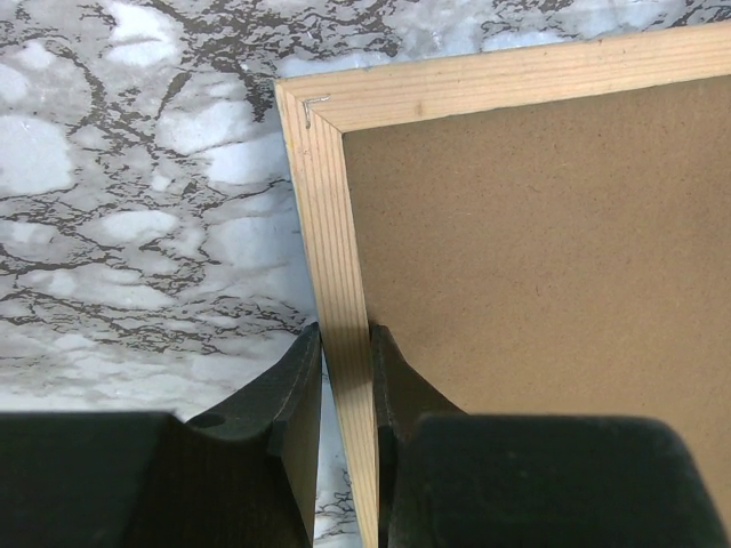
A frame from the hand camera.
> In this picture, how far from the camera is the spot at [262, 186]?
about 13.6 cm
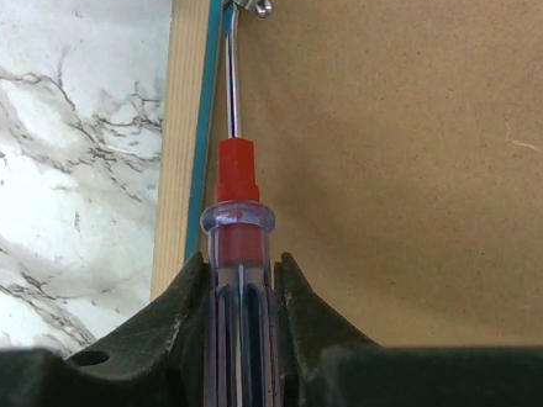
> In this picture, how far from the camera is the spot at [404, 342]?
about 18.3 cm
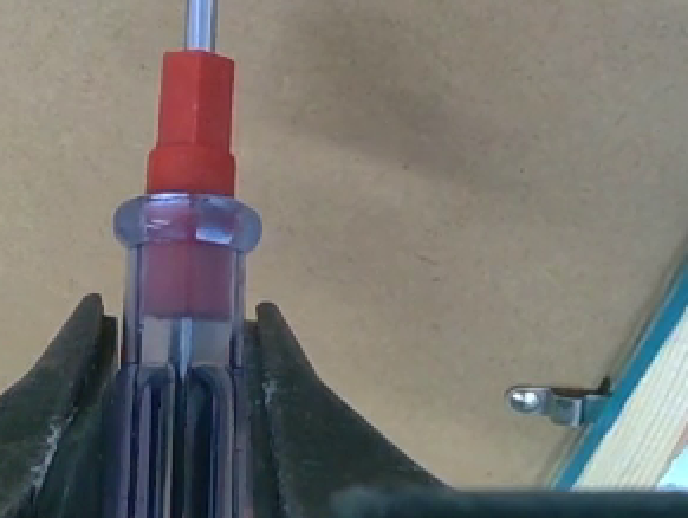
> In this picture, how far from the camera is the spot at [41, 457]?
about 8.1 cm
